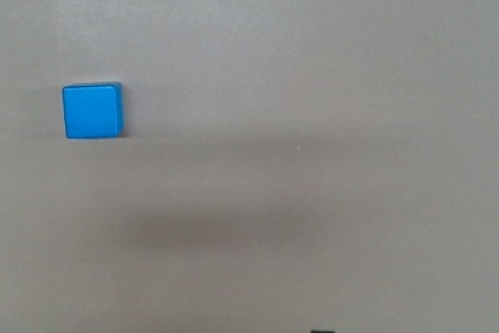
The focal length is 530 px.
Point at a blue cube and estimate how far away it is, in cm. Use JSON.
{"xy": [94, 112], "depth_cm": 49.3}
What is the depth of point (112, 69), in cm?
53.2
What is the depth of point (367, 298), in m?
0.58
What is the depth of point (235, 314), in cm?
58.4
